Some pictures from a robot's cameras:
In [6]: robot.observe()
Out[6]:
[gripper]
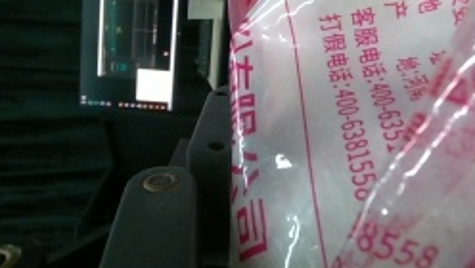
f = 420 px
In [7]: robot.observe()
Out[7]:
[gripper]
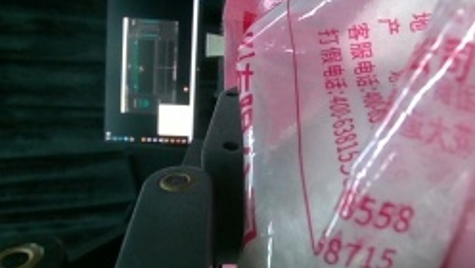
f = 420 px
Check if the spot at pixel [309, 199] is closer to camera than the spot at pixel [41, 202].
yes
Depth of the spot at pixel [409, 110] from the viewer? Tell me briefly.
The spot at pixel [409, 110] sits about 0.06 m away.
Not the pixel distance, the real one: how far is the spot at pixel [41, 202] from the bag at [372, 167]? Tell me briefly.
Approximately 2.30 m.
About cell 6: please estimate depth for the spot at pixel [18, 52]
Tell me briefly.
Depth: 1.95 m.
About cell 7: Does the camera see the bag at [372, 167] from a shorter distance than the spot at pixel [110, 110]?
yes
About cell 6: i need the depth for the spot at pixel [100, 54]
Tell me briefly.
Somewhere near 1.76 m.
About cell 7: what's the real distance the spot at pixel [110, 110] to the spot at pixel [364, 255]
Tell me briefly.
Best guess: 1.87 m.
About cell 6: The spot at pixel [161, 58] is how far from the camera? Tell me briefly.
I'd estimate 1.76 m.
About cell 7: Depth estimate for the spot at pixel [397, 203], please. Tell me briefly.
Roughly 0.06 m from the viewpoint.
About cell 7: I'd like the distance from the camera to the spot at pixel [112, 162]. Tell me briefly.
The camera is 2.09 m from the spot at pixel [112, 162].
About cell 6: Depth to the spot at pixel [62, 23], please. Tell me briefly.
The camera is 1.93 m from the spot at pixel [62, 23].
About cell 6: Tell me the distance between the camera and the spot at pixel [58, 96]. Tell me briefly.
The spot at pixel [58, 96] sits about 2.00 m away.
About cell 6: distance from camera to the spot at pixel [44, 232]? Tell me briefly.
It's roughly 2.13 m from the lens.
